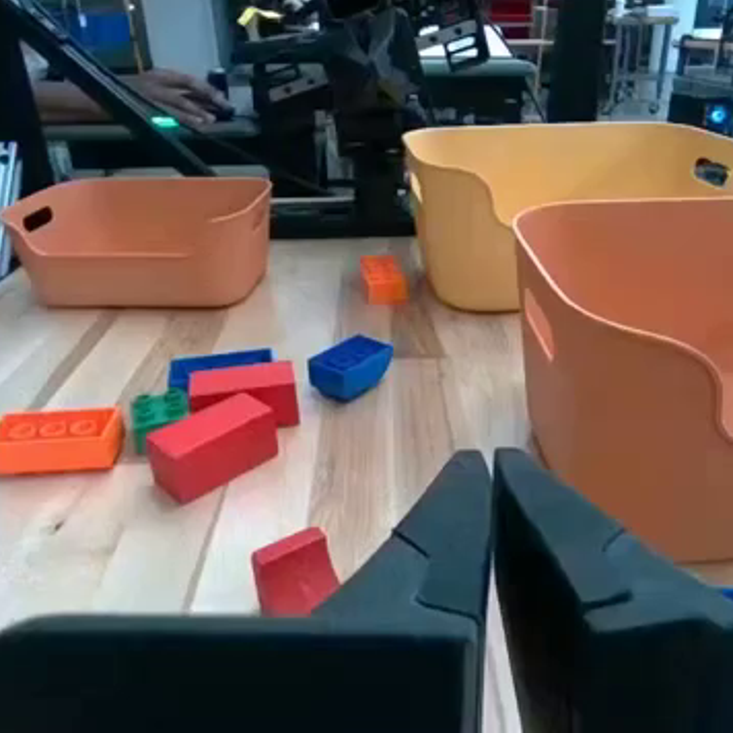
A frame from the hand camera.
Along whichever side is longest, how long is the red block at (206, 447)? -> approximately 6.6 cm
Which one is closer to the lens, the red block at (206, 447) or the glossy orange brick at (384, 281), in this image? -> the red block
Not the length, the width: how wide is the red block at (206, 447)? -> approximately 3.9 cm
